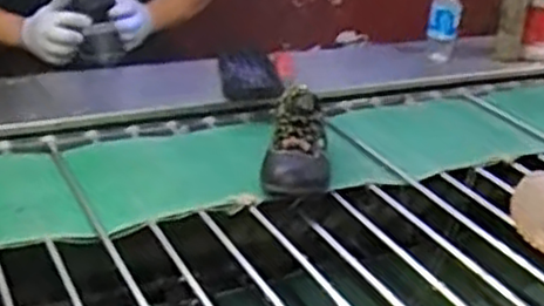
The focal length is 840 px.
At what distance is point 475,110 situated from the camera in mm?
1706

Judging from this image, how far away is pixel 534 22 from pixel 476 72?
0.176 metres

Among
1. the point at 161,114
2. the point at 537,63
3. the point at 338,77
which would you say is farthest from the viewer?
the point at 537,63

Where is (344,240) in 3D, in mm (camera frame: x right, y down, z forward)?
(152, 186, 1772)

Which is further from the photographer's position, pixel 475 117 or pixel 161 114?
pixel 475 117

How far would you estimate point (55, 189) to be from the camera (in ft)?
4.109

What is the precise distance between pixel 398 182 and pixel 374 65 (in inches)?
16.94

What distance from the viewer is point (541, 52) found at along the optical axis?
1.852 m

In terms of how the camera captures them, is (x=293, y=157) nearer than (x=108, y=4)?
Yes

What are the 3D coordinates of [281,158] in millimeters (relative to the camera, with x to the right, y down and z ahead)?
(14, 8, 1196)

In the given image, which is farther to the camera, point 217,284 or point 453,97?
point 453,97

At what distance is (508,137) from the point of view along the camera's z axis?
1698 millimetres

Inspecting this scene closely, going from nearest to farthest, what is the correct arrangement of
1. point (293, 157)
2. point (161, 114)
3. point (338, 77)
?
point (293, 157) < point (161, 114) < point (338, 77)

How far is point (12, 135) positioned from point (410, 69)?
82.7 centimetres

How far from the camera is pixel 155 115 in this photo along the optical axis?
4.637ft

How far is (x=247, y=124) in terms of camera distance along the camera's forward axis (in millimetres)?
1453

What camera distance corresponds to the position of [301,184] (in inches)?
47.14

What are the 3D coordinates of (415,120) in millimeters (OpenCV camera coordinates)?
(281, -64, 1634)

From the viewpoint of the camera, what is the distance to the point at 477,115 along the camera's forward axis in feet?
5.576

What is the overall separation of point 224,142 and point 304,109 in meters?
0.198

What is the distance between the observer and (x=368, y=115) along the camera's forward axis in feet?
5.210

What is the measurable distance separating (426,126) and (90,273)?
2.263 feet

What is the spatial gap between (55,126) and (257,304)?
0.490m
